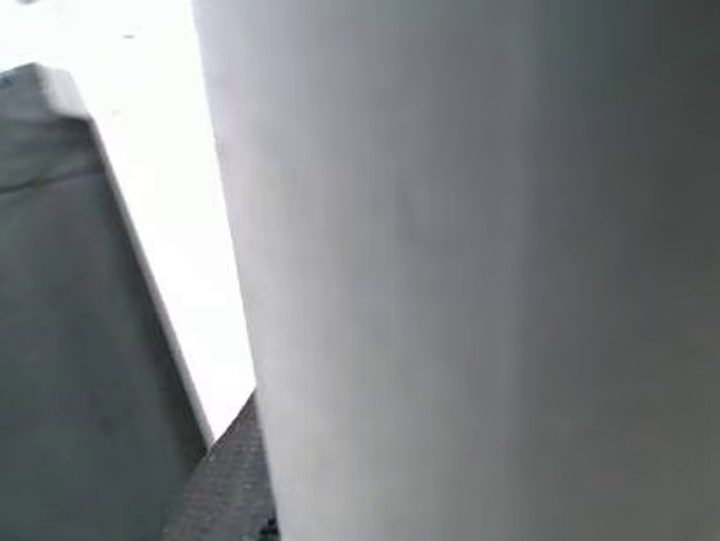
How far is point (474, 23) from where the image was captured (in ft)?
0.133

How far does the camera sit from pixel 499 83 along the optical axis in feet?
0.136

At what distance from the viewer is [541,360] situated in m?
0.048

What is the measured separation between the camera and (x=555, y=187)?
0.043 m

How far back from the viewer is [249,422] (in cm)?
7.5

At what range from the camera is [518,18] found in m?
0.040

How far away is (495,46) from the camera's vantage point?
4.1 cm

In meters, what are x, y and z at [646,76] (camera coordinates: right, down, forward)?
(0.016, -0.011, 0.039)

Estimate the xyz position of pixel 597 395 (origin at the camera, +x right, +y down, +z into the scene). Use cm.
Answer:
(1.6, 0.9, 4.8)

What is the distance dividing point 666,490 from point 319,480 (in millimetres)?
28

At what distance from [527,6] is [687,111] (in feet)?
0.037

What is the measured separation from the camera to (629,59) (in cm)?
3.9

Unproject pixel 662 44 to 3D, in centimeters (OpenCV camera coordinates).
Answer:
(1.7, -1.3, 3.8)

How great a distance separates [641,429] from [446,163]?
2.3cm

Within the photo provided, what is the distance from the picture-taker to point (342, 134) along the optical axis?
0.047 m

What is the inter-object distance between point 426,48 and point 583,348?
0.022 m
